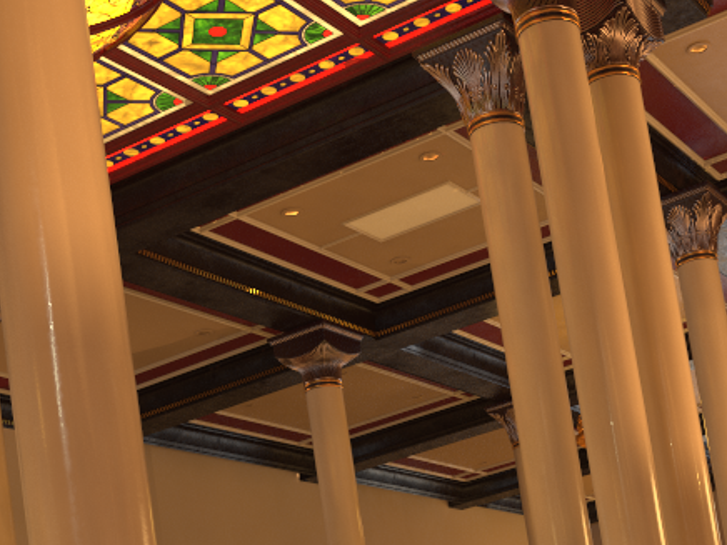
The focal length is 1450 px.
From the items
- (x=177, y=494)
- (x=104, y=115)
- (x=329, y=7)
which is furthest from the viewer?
(x=177, y=494)

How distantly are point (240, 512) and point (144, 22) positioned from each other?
1015cm

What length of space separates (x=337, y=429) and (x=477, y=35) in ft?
17.9

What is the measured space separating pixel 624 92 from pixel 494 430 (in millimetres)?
11407

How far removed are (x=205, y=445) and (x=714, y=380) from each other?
7.91 meters

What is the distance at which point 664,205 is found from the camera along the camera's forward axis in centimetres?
1246

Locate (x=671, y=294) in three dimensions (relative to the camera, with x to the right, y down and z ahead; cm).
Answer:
(182, 9, 873)

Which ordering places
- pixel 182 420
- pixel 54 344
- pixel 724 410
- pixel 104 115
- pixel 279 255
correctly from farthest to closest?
pixel 182 420 → pixel 279 255 → pixel 724 410 → pixel 104 115 → pixel 54 344

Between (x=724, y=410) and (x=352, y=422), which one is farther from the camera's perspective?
(x=352, y=422)

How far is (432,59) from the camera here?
32.2 feet

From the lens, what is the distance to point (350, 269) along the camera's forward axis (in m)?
14.0

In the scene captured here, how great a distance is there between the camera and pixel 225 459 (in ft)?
62.0

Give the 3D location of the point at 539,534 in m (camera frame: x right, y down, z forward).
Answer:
(1.05, 1.55, 8.74)

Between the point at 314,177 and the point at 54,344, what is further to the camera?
the point at 314,177

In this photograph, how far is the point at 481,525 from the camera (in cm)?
2365

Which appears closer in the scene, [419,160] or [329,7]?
[329,7]

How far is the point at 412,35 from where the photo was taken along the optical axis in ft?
33.8

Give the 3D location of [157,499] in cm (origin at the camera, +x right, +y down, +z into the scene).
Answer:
(-240, 266, 1761)

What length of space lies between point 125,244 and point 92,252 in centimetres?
761

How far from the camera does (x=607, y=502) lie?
761 cm

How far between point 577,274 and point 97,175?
3.83m

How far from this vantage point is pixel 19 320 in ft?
14.8

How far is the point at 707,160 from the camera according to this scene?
12.7 metres
